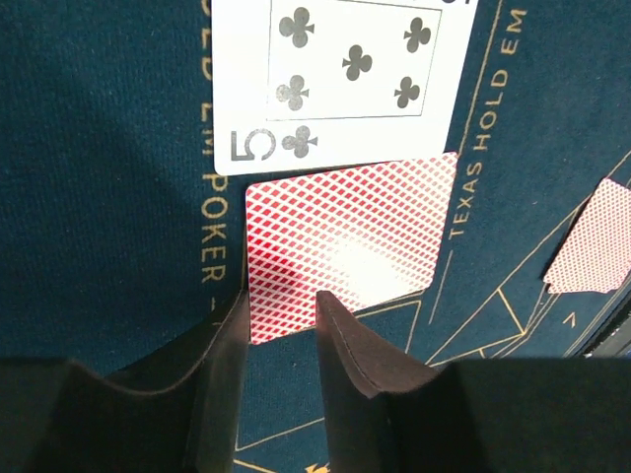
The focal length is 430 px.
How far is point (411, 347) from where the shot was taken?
8.37 inches

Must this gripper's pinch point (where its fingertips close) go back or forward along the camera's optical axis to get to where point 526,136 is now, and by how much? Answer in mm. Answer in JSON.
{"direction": "forward", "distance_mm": 35}

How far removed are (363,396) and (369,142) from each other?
95 millimetres

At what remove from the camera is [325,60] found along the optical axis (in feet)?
0.403

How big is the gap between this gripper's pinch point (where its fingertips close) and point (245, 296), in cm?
1.5

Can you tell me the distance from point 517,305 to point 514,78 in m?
0.134

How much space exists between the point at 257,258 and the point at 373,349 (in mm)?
62

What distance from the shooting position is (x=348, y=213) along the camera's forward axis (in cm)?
15.3

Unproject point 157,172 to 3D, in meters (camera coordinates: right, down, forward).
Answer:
(-0.043, -0.017, 0.113)

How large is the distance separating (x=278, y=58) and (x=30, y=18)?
59 mm

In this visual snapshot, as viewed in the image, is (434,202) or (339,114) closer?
(339,114)

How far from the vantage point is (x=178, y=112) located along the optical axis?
109 mm

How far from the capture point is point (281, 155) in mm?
129

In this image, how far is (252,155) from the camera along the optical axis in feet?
0.409

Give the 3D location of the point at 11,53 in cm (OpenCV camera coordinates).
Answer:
(-6.5, -3.9, 8.6)

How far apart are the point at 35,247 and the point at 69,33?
2.10 inches

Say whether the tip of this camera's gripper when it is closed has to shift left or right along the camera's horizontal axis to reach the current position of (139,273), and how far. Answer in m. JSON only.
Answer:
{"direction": "left", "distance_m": 0.041}

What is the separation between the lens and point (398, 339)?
0.669 ft

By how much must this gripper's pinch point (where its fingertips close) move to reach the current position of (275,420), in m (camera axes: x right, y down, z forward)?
(-0.006, 0.061, 0.037)

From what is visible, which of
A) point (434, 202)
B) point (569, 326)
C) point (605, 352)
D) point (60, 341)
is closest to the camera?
point (60, 341)

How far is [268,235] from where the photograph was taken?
140 millimetres

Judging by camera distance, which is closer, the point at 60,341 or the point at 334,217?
the point at 60,341

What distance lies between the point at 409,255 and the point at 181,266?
0.312ft

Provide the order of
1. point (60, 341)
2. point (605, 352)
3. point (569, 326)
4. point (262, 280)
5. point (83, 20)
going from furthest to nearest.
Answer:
1. point (605, 352)
2. point (569, 326)
3. point (262, 280)
4. point (60, 341)
5. point (83, 20)

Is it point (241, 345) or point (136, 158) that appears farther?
point (241, 345)

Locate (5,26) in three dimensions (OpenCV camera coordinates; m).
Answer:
(-0.065, -0.044, 0.084)

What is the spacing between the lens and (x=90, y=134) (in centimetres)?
10.1
